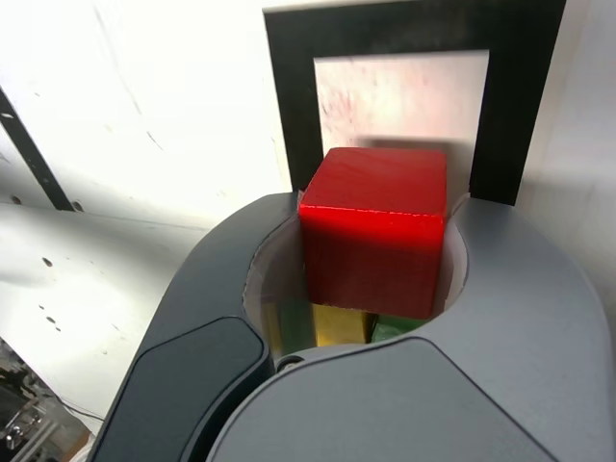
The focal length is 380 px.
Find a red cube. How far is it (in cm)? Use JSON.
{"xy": [374, 232], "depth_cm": 10.2}
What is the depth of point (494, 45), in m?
0.121
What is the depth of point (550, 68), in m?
0.120
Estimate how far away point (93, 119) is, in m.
0.202
